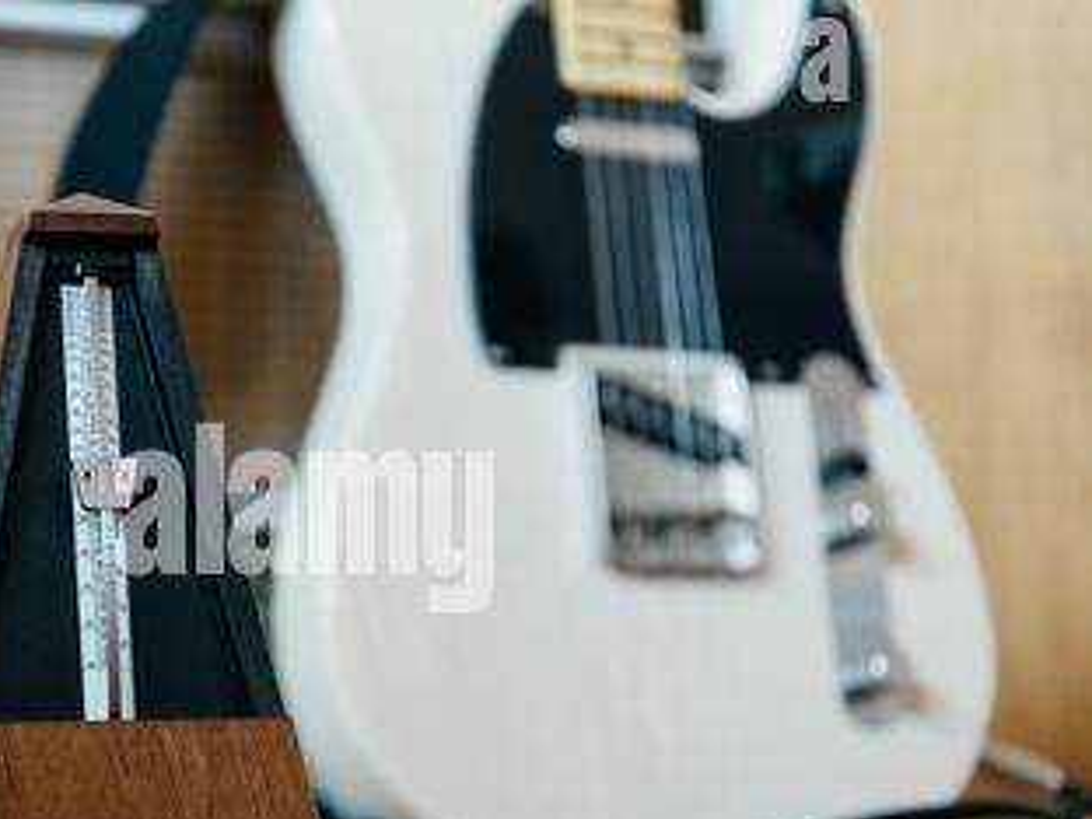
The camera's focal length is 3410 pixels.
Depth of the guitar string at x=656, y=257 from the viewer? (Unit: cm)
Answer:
Roughly 139.6 cm
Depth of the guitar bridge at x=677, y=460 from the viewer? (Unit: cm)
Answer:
Roughly 136.9 cm
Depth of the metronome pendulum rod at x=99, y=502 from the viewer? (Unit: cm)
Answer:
Roughly 99.0 cm
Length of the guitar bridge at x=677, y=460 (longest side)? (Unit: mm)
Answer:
Roughly 94 mm
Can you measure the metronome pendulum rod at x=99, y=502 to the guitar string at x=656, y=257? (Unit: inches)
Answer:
Roughly 18.3 in
